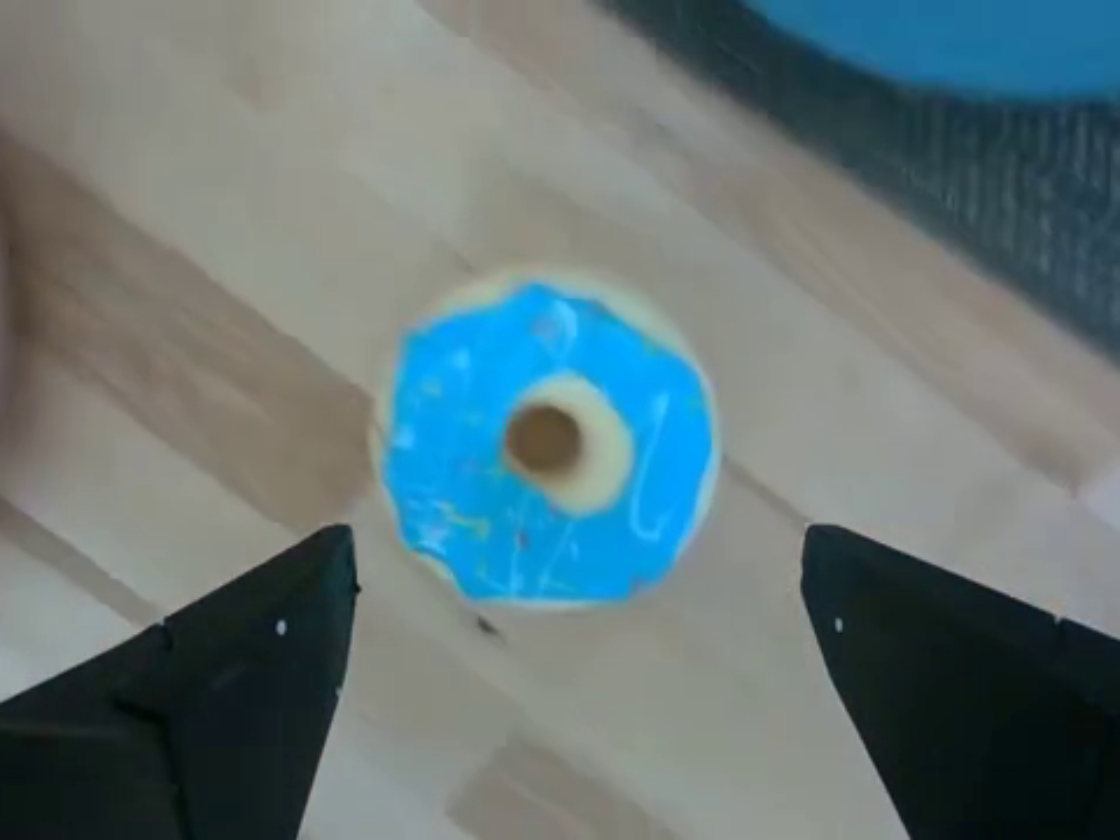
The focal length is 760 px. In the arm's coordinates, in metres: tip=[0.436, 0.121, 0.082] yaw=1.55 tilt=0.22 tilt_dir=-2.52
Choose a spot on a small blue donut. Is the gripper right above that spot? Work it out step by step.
Small blue donut: at (530, 556)
Where the gripper would land: (593, 454)
Offset right in the image ≈ -0.014 m
Offset up in the image ≈ -0.023 m
Image right, in the arm's axes = (cos(yaw), sin(yaw)) = (cos(1.55), sin(1.55)) = (0.021, 1.000)
Image up, in the arm's axes = (-sin(yaw), cos(yaw)) = (-1.000, 0.021)
Move = offset right * image right + offset up * image up = -0.014 * (0.021, 1.000) + (-0.023) * (-1.000, 0.021) = (0.023, -0.014) m
New position = tip + move = (0.436, 0.121) + (0.023, -0.014) = (0.459, 0.107) m
Distance to move = sqrt(0.023^2 + (-0.014)^2) = 0.027 m
Lined up (within 0.02 m)? 0.027 >= 0.02, so no
